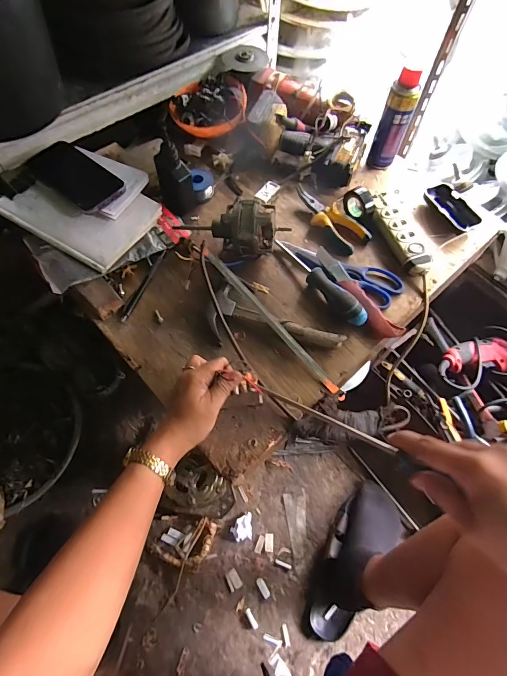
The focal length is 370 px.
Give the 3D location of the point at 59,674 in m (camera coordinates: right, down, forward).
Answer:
(-0.140, 0.243, 0.268)

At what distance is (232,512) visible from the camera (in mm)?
735

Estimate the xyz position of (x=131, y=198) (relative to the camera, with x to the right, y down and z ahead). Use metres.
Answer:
(-0.194, -0.222, 0.592)

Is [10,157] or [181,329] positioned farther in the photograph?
[10,157]

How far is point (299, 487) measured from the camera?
2.534 feet

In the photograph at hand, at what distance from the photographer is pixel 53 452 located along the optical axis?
0.724 metres

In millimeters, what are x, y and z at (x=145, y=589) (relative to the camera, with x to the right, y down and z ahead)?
(-199, 463, 685)

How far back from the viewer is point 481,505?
0.251 m

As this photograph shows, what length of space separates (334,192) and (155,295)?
15.00 inches

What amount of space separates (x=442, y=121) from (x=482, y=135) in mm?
88

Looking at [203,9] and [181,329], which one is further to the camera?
[203,9]

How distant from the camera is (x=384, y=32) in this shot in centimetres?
81.6

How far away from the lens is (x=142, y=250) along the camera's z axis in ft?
1.943

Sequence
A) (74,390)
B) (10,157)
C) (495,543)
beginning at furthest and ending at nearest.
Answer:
1. (74,390)
2. (10,157)
3. (495,543)

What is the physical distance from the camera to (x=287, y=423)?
1.628ft

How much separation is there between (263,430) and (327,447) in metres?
0.355

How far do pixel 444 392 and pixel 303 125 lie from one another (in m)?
0.598

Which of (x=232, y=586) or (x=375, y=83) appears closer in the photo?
(x=232, y=586)

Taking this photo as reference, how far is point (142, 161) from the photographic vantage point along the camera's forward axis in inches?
25.33

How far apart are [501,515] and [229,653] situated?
0.618 metres

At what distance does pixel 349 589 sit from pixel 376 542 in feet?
0.318

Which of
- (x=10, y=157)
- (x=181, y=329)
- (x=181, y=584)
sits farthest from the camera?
(x=181, y=584)

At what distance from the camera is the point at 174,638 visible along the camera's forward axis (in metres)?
0.645
